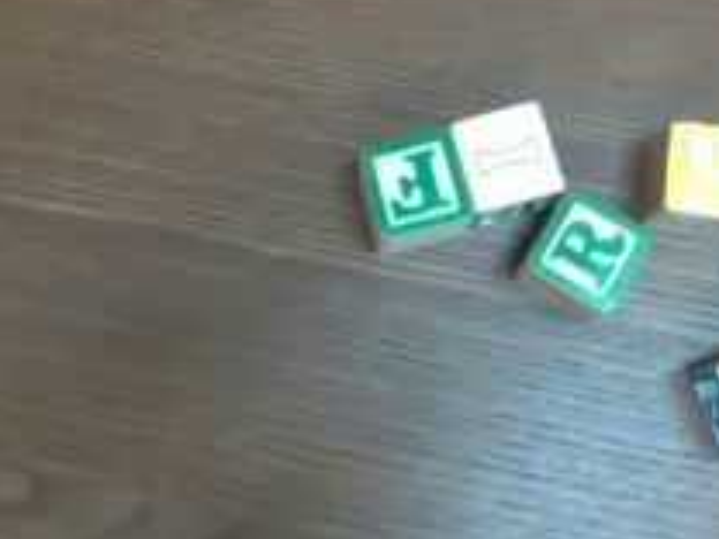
The distance between the lens and pixel (126, 271) is 0.38 metres.
Seen from the camera, pixel (534, 506) lies at a depth of 0.37 metres.
The distance from pixel (319, 25) to pixel (267, 167) is 0.05 metres.
The scene depth at pixel (337, 250) is 0.38 metres.
Pixel (319, 25) appears at a camera distance of 0.40 metres.
The segment joining pixel (513, 133) and pixel (126, 271) has a length of 0.14 metres.
Along the camera's viewing axis, pixel (513, 133) is 0.36 metres out.
The camera is separated from pixel (267, 167) by 0.39 metres.
